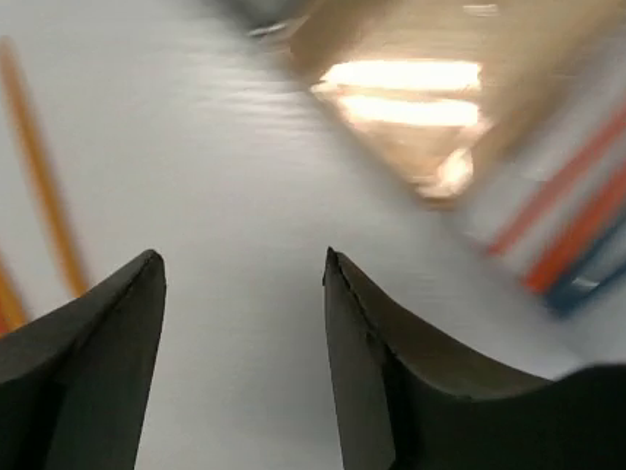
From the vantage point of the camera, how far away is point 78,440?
82 mm

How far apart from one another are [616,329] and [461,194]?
3.29 inches

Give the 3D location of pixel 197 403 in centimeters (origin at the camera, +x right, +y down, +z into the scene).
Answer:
(-5.4, 7.9, 26.8)

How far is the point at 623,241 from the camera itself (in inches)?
9.54

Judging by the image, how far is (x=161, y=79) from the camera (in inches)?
9.92

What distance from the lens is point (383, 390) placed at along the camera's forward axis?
7.9 centimetres

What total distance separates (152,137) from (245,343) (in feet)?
0.339

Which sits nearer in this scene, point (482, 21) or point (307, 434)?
point (482, 21)

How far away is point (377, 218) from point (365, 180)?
17mm

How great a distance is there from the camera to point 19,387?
63mm

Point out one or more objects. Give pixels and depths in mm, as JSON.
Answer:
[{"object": "bins", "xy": [502, 19], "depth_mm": 236}]

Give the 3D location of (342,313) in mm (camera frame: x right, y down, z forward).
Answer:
(6, 16, 118)

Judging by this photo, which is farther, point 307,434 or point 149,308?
point 307,434

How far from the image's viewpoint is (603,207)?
0.241 m

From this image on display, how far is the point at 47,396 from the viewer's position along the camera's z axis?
7.0 cm

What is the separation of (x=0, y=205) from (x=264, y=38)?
0.495 feet

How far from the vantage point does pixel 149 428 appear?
272 millimetres

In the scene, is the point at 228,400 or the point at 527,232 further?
the point at 228,400
